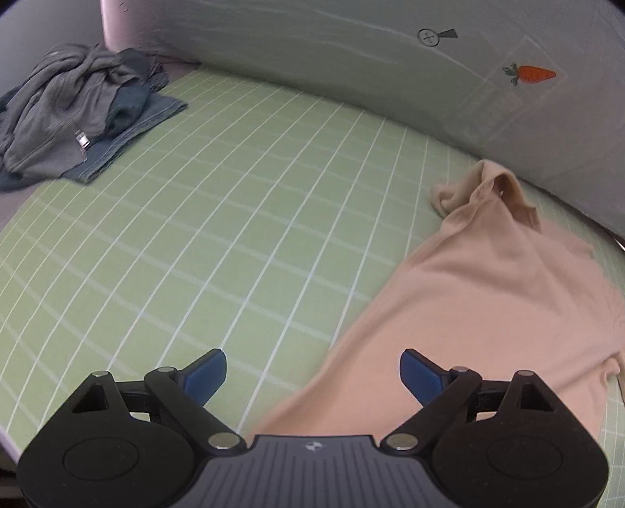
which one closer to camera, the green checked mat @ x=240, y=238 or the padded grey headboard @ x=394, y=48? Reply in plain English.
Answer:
Going with the green checked mat.
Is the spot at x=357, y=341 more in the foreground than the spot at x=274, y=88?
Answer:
yes
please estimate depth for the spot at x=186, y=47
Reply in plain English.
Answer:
It's 19.0 inches away.
